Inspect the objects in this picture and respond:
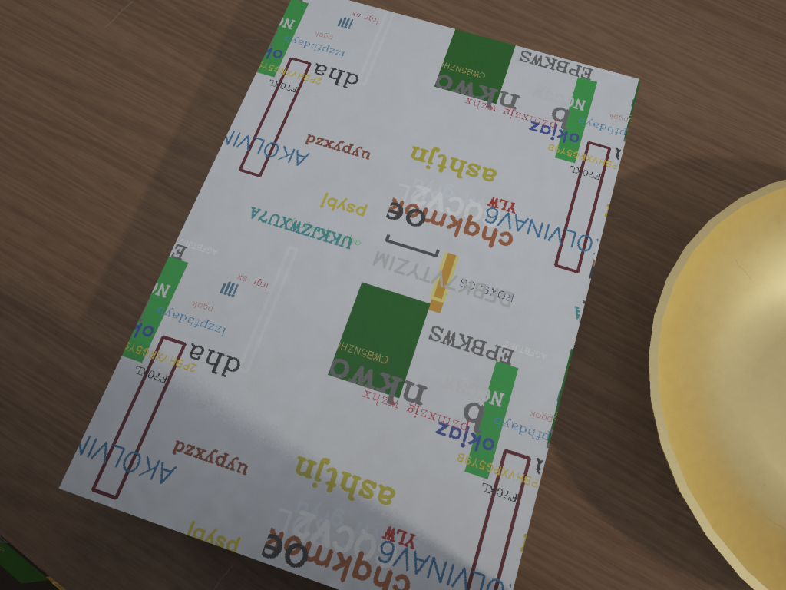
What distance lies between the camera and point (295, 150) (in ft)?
0.890

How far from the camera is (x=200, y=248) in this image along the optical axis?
0.257 metres

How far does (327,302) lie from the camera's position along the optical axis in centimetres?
25.0

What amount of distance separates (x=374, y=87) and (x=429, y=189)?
0.051 metres

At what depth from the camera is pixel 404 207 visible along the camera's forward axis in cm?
26.3

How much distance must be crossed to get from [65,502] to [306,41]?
0.205m

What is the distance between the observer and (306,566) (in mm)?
221

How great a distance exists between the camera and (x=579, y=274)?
0.255 metres

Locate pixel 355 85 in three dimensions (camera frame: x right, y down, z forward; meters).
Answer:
(-0.015, -0.086, 0.282)

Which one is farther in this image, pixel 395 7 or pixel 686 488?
pixel 395 7

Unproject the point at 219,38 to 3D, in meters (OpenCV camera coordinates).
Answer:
(-0.083, -0.122, 0.326)

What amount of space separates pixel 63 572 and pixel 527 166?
229 millimetres

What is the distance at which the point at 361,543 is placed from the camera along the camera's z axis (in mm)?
223

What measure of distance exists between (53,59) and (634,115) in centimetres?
27.1

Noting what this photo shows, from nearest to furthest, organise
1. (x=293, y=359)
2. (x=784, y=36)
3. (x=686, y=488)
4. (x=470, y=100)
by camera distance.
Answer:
(x=686, y=488), (x=293, y=359), (x=470, y=100), (x=784, y=36)

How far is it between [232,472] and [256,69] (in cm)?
18.8

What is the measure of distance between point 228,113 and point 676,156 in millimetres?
203

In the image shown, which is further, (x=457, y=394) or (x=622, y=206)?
(x=622, y=206)

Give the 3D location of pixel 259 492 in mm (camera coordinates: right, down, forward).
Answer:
(-44, 65, 228)

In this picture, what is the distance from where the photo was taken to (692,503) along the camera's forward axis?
0.715 feet

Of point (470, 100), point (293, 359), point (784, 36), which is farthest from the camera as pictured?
point (784, 36)

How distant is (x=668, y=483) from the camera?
0.260 metres
